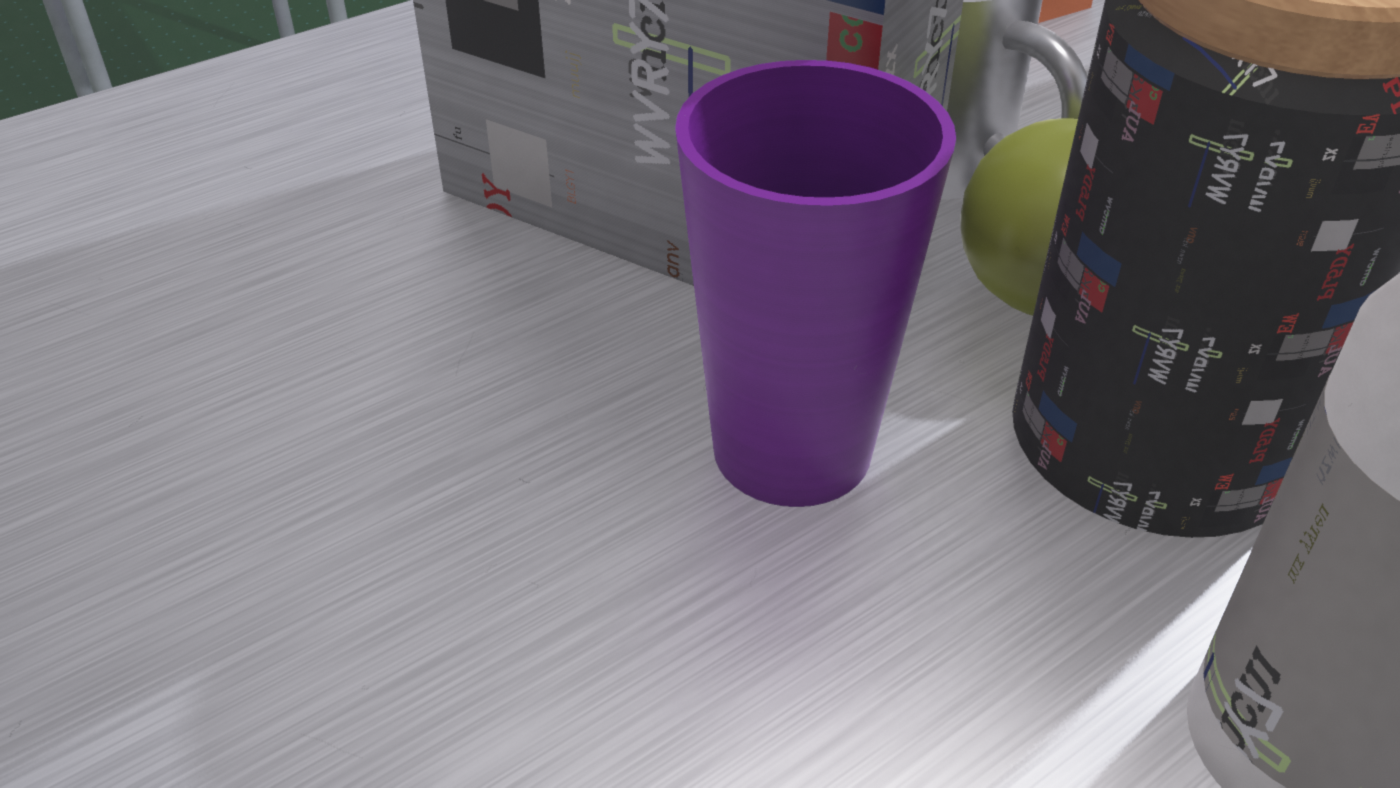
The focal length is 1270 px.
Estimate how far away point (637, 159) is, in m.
0.405
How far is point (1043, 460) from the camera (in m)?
0.350
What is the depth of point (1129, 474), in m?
0.328
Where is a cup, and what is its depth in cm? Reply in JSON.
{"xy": [806, 262], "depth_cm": 28.6}
